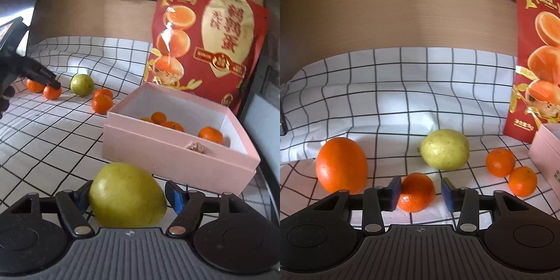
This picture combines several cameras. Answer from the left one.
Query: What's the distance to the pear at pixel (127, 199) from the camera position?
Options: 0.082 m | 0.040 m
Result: 0.082 m
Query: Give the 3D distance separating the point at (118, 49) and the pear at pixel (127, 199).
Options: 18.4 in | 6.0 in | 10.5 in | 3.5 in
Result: 18.4 in
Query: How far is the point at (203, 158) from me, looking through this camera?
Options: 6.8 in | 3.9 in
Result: 6.8 in
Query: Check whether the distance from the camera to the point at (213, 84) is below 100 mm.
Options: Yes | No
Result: No
